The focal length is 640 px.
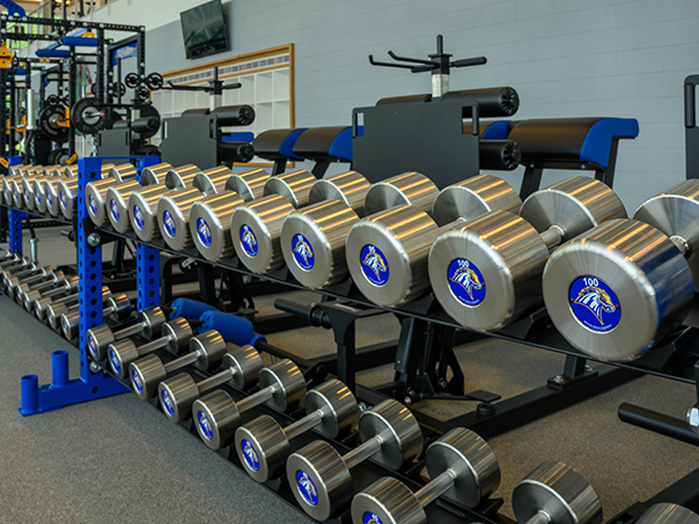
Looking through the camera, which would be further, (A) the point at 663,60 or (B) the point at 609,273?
(A) the point at 663,60

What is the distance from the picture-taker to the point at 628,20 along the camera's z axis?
404 cm

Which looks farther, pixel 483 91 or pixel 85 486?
pixel 483 91

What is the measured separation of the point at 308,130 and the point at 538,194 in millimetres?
2295

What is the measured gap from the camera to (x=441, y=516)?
130 cm

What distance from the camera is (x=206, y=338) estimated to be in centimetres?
210

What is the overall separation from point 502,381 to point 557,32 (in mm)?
2800

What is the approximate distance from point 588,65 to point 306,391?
3.43 metres

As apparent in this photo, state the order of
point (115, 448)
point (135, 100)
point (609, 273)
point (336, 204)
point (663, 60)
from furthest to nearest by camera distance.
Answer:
1. point (135, 100)
2. point (663, 60)
3. point (115, 448)
4. point (336, 204)
5. point (609, 273)

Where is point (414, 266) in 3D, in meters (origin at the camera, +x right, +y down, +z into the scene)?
(0.11, 0.01, 1.07)

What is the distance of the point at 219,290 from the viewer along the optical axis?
152 inches

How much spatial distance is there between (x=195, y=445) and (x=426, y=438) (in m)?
0.80

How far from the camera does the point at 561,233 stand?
1145mm

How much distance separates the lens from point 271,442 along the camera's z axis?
1469mm

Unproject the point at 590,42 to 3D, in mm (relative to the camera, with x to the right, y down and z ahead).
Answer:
(1566, -1432, 4244)

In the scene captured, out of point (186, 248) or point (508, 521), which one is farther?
point (186, 248)

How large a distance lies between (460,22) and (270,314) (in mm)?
2857

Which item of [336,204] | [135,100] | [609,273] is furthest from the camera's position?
[135,100]

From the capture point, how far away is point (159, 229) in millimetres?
1761

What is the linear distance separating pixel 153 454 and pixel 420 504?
1.03 metres

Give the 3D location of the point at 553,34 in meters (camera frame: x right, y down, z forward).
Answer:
(1.39, -1.55, 4.42)

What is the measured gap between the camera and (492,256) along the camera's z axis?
36.4 inches

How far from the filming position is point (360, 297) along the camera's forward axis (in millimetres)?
1228
